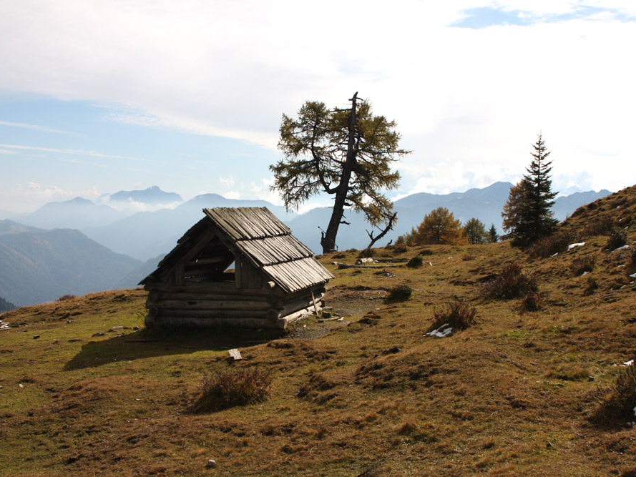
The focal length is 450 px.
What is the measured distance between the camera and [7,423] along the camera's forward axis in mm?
8902

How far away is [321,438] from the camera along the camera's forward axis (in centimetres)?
706

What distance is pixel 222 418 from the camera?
8.39 metres

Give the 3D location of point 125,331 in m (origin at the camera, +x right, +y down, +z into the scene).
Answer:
(-7.38, 3.57, 17.22)

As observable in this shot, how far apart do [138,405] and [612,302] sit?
454 inches

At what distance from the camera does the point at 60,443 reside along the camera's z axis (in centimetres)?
800

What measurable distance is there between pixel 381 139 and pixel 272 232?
21.5 m

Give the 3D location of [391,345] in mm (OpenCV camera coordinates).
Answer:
(1919, 2780, 11745)

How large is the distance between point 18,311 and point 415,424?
917 inches

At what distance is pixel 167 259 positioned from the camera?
15798mm

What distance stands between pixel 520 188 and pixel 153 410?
5545 centimetres

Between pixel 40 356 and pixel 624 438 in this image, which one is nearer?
pixel 624 438

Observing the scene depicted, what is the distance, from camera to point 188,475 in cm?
649

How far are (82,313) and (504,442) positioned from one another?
21.0 meters

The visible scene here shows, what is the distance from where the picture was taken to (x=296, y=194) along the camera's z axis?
1547 inches

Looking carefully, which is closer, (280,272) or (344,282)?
(280,272)

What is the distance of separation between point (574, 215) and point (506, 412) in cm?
2558

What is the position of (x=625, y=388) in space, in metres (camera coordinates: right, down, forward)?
(4.21, 2.06, 6.18)

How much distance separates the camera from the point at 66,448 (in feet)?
25.6

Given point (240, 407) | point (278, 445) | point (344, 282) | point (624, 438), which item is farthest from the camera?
point (344, 282)

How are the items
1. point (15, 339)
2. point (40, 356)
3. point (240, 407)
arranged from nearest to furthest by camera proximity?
point (240, 407) < point (40, 356) < point (15, 339)

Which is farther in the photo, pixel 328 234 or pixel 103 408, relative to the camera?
pixel 328 234

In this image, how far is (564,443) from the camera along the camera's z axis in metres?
5.68
